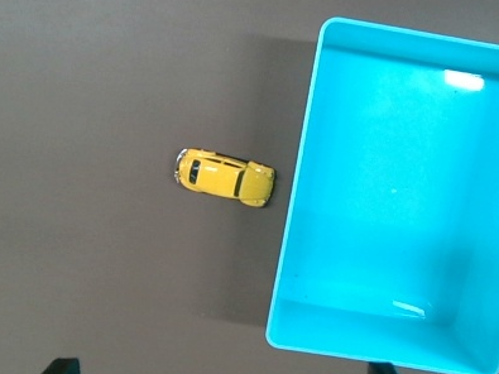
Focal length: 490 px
How long is the yellow beetle car? Use cm.
Around 11.0 centimetres, longest side.
For a two-finger grasp, how wide is the yellow beetle car? Use cm.
Something like 4.3 centimetres.
Kindly provide the distance between the turquoise bin located at column 432, row 139 and the yellow beetle car located at column 202, row 171. Use cm.
About 25.9 centimetres.
